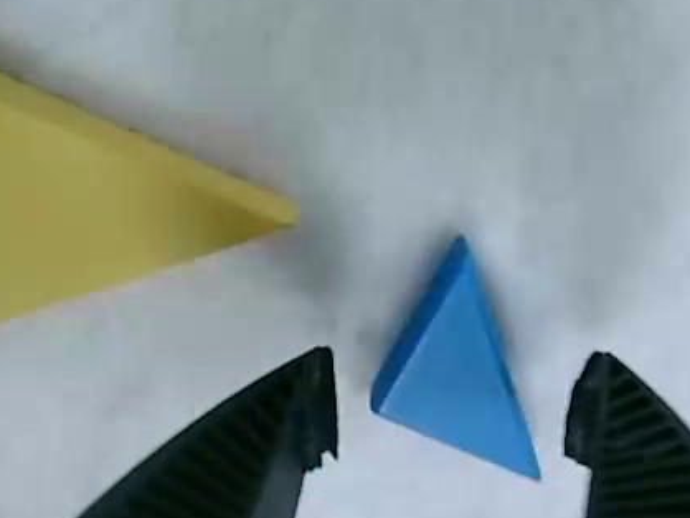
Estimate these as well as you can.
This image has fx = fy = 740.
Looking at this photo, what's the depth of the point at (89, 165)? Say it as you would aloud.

twelve centimetres

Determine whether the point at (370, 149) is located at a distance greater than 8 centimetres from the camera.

yes

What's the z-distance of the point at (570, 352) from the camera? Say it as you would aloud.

thirteen centimetres

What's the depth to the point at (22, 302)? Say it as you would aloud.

thirteen centimetres

